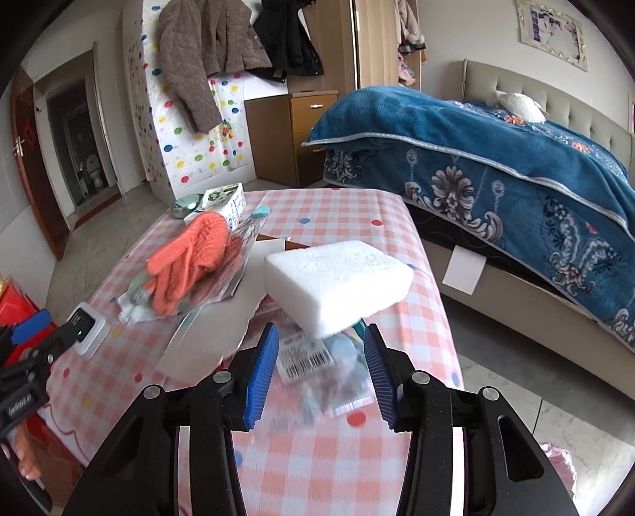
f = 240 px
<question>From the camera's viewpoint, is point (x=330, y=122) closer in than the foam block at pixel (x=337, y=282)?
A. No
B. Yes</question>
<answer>A. No</answer>
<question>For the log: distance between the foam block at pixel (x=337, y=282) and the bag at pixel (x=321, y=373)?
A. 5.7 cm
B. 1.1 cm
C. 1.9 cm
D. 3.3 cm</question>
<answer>A. 5.7 cm</answer>
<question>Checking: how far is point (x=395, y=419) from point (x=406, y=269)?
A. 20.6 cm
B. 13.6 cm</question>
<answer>B. 13.6 cm</answer>
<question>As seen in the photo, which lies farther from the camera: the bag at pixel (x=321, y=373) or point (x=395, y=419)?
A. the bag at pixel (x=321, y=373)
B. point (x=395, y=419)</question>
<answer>A. the bag at pixel (x=321, y=373)</answer>
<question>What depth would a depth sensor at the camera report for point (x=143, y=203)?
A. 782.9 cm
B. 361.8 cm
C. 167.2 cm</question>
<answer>C. 167.2 cm</answer>
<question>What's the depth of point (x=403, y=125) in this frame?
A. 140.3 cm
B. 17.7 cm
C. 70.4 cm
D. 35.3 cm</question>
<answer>D. 35.3 cm</answer>
